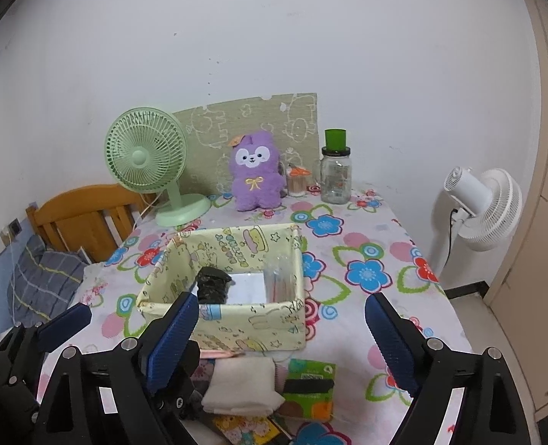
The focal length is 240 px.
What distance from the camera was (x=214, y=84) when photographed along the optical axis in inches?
22.42

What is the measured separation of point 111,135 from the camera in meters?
0.422

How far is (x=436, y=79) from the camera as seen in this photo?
1.645 feet

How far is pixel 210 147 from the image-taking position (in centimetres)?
66.7

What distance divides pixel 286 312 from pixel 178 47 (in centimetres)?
72.5

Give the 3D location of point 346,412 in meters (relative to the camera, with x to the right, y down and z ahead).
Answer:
(0.077, 0.204, 0.183)

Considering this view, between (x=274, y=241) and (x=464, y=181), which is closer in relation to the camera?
(x=274, y=241)

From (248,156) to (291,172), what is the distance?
119 millimetres

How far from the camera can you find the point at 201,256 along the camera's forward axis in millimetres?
370

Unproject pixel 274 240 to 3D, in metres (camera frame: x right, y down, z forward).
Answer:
(0.001, 0.027, 0.349)

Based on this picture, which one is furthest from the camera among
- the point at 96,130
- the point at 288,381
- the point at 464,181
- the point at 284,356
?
the point at 96,130

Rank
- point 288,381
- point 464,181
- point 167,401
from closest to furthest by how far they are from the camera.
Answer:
point 167,401
point 288,381
point 464,181

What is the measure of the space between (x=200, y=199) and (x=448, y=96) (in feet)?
2.824

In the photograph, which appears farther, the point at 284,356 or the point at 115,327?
the point at 115,327

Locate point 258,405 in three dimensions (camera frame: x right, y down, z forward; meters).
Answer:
(-0.016, 0.167, 0.167)

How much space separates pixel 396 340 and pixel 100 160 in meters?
0.955

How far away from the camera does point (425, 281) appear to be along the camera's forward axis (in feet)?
1.065

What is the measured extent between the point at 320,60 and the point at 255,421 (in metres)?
0.750

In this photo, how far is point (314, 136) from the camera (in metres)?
0.642

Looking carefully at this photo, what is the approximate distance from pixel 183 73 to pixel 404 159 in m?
0.726

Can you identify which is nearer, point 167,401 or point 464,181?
point 167,401

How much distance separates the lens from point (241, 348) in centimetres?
26.0

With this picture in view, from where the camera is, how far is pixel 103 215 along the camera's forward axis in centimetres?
78.4
